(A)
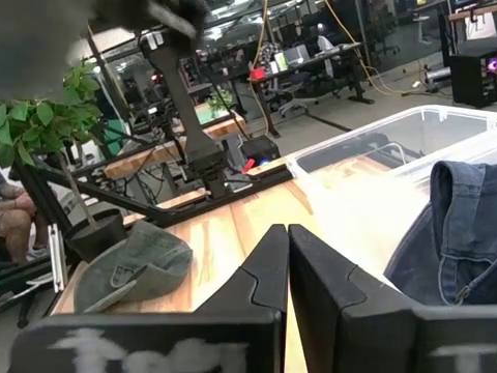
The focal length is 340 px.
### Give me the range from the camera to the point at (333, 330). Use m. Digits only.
0.06

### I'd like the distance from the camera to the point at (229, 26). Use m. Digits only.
4.38

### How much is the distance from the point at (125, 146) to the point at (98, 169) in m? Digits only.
0.29

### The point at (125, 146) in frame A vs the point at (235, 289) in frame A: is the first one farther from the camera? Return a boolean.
True

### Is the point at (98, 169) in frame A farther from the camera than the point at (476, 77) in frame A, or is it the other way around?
point at (476, 77) in frame A

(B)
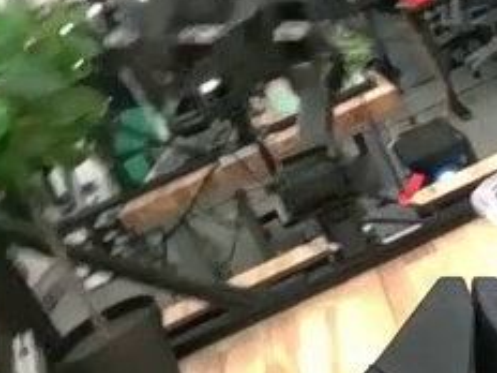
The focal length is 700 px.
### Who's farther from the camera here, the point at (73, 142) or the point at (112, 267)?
point at (112, 267)

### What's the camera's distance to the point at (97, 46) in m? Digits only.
0.71

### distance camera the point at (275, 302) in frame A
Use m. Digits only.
0.06

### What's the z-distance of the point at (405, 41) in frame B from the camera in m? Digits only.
4.53

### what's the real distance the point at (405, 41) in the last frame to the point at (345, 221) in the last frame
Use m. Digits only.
3.95

